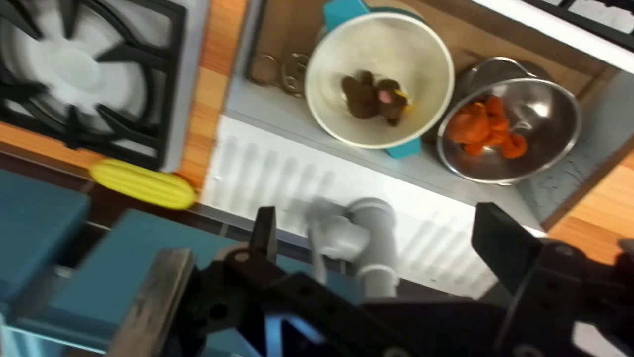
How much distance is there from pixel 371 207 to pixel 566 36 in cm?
20.0

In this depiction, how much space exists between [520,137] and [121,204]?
395 millimetres

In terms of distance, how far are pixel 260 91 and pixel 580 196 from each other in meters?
0.317

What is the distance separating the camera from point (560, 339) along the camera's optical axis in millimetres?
70

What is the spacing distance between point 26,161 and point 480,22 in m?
0.431

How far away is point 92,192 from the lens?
33.6 centimetres

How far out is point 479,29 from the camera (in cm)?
33.2

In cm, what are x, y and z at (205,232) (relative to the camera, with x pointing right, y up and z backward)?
(-9.6, -4.7, -31.7)

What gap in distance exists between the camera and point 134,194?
0.339 m

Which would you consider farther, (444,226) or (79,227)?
(444,226)

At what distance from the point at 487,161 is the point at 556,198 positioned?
0.072m

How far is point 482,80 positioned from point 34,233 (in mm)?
379

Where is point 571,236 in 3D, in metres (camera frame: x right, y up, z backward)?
(0.246, -0.056, -0.351)

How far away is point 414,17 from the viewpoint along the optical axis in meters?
0.288

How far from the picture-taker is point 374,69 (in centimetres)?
35.7

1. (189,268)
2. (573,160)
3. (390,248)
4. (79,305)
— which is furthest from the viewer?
(573,160)

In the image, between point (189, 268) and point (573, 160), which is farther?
point (573, 160)

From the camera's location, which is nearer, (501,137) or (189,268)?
(189,268)

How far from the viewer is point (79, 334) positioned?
0.698 ft

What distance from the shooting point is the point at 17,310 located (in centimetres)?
21.4

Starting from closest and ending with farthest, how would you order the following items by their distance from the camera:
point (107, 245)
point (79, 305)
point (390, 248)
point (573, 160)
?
1. point (79, 305)
2. point (107, 245)
3. point (390, 248)
4. point (573, 160)

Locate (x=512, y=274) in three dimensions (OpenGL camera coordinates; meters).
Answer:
(0.066, -0.032, -0.123)

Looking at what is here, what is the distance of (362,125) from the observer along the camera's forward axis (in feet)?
1.199
